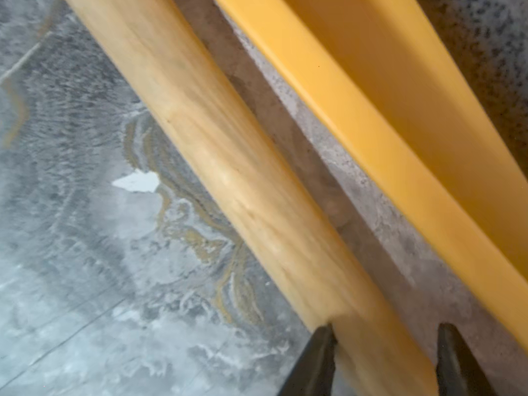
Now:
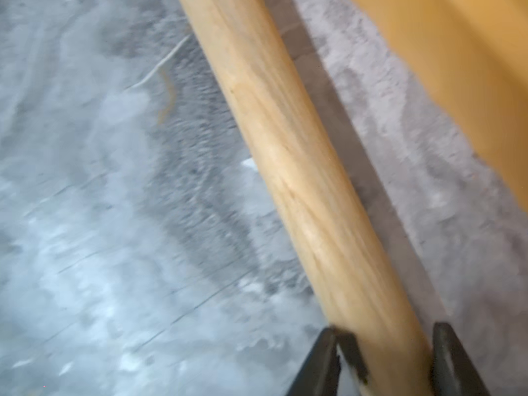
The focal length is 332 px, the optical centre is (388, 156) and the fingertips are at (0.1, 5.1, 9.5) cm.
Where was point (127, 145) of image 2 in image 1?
out of view
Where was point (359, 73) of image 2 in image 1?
[246, 81]
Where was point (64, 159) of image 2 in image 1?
out of view
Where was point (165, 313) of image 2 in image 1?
[24, 354]
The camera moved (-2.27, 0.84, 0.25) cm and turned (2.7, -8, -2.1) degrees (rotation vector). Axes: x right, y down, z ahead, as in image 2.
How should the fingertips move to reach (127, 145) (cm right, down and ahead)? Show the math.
Match in image 1: out of view, so can't triangulate
Estimated depth ≈ 11.2 cm
Right of the camera = (x − centre x) × depth / focal length = (127 − 388) × 11.2 / 332 = -8.8 cm
Down from the camera = (y − centre y) × depth / focal length = (145 − 156) × 11.2 / 332 = -0.4 cm
From the fingertips = (right, down, depth) − fingertips = (-8.8, -0.4, 11.2) − (0.1, 5.1, 9.5) = (-8.9, -5.5, 1.7) cm
Is that point where the fingertips would close? no
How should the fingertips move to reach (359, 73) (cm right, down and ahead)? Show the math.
Match in image 1: (246, 81)
Lens distortion: small
Corrected for the turn = (246, 81) rotated by (-2.7, 8, 2.1) degrees = (301, 96)
Shift in x = 301 − 359 = -58 px
Pixels from centre = 301 − 388 = -87 px
Depth = (focal length × move right − pixels from centre × move ahead) / shift = (332 × (-2.27) − (-87) × 0.25) / (-58) = (-753.64 − (-21.75)) / (-58) = -731.89 / (-58) = 12.6 cm
Right of the camera ≈ -1.1 cm
Down from the camera ≈ -3.0 cm
From the fingertips = (right, down, depth) − fingertips = (-1.1, -3.0, 12.6) − (0.1, 5.1, 9.5) = (-1.2, -8.1, 3.1) cm
Is that point where the fingertips would close? no
